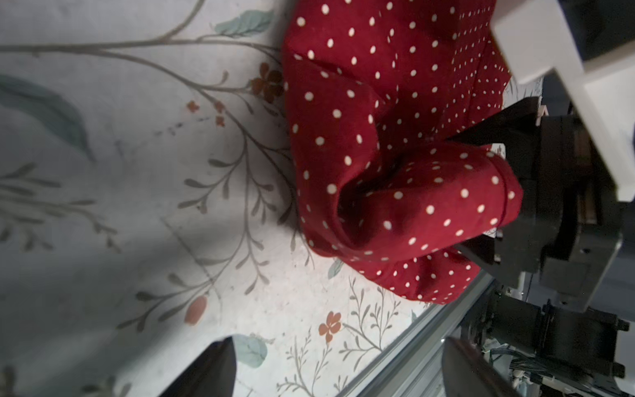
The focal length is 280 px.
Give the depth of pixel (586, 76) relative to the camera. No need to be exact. around 0.10 meters
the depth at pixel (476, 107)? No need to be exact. around 0.25 meters
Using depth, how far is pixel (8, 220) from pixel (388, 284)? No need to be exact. around 0.17 meters
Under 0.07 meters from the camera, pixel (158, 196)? no
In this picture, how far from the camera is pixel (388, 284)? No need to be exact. around 0.18 meters
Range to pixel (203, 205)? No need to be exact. around 0.11 meters
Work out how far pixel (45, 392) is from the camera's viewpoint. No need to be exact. around 0.09 meters
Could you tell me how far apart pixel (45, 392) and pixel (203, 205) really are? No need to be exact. around 0.07 meters
